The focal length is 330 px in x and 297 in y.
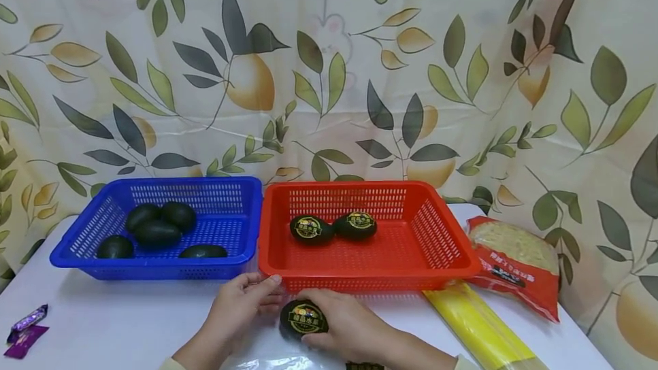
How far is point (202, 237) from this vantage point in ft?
2.241

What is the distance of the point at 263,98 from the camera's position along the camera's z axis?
1.974 feet

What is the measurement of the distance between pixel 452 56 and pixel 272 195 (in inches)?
16.87

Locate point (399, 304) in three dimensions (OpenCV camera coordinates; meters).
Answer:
(0.124, 0.235, 0.597)

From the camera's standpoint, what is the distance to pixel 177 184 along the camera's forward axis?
2.362ft

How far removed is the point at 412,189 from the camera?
71.6cm

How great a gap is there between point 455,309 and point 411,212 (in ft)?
0.800

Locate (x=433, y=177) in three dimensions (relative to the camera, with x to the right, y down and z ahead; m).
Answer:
(0.233, -0.018, 0.779)

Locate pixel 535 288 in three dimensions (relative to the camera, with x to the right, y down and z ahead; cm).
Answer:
(32.0, 18.2, 56.0)

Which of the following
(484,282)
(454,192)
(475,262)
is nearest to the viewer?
(475,262)

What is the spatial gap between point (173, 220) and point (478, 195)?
71.9 centimetres

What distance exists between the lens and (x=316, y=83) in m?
0.605

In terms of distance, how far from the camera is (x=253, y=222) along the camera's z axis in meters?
0.592

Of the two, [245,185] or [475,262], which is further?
[245,185]

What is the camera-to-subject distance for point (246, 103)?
23.68 inches

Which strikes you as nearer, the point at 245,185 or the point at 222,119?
the point at 222,119

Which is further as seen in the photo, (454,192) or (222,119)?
(454,192)

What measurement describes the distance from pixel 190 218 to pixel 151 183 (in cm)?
14.5

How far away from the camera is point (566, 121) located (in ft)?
1.912

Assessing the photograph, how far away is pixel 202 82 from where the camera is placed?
56.2cm

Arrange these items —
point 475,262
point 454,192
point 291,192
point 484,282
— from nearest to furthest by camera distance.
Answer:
point 475,262 < point 484,282 < point 291,192 < point 454,192

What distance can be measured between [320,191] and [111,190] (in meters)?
0.466

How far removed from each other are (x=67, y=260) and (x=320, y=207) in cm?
49.7
